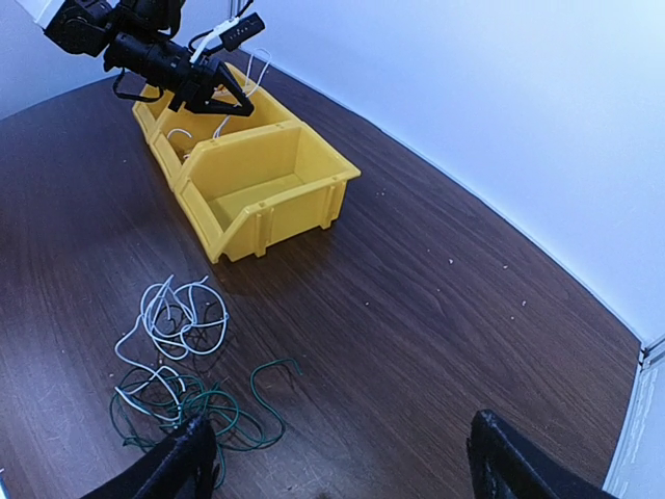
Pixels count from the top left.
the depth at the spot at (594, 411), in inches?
12
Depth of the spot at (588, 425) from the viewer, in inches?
12
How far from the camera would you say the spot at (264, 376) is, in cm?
29
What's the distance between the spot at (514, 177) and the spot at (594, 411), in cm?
36
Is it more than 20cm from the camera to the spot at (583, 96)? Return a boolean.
true
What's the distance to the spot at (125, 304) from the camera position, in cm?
31
